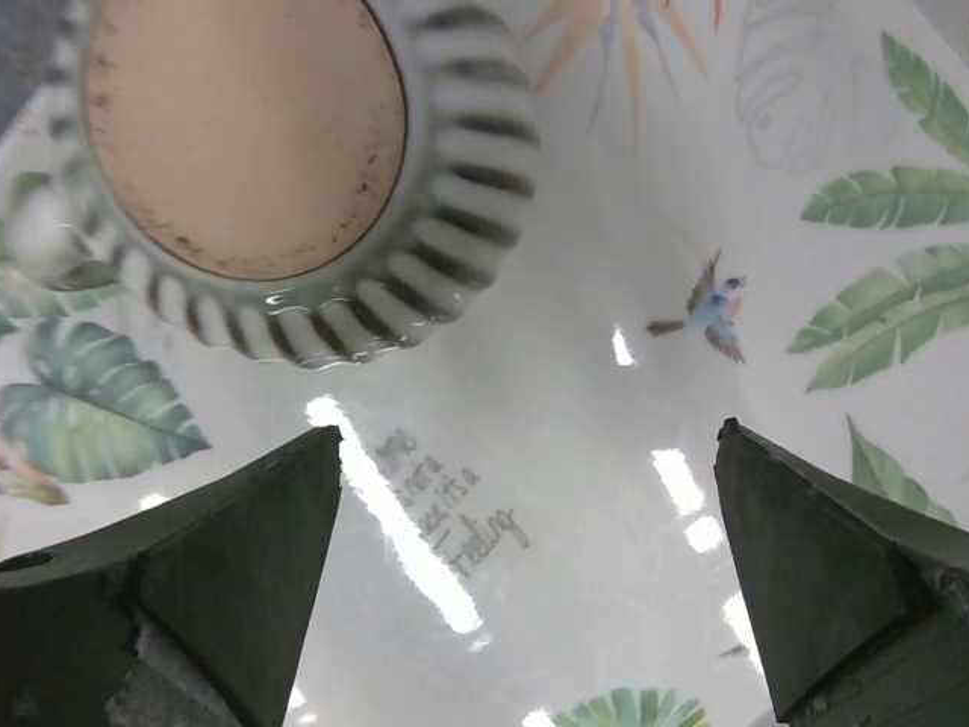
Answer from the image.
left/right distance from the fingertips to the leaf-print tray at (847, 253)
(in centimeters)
For the leaf-print tray at (847, 253): 9.4 cm to the right.
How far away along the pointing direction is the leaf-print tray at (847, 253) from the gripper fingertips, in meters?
0.066 m in the pointing direction.
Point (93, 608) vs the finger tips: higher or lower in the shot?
Point (93, 608) is lower in the shot.
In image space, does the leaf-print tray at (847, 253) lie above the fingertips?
Yes.
